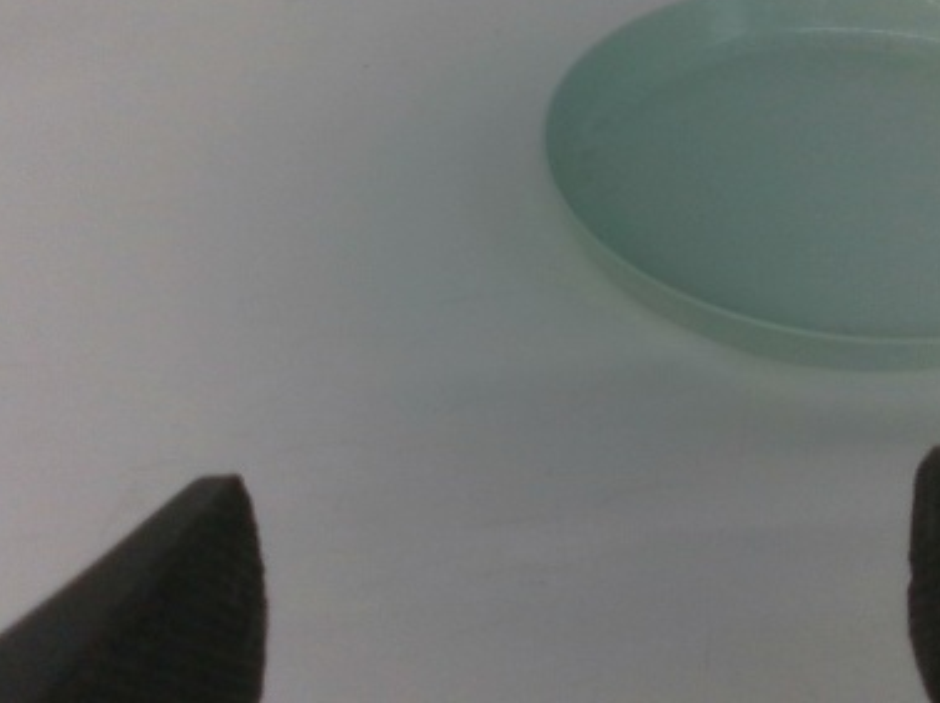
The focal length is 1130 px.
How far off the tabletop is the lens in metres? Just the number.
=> 0.224
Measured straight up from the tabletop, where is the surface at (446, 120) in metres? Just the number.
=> 0.000
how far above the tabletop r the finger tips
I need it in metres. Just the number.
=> 0.122
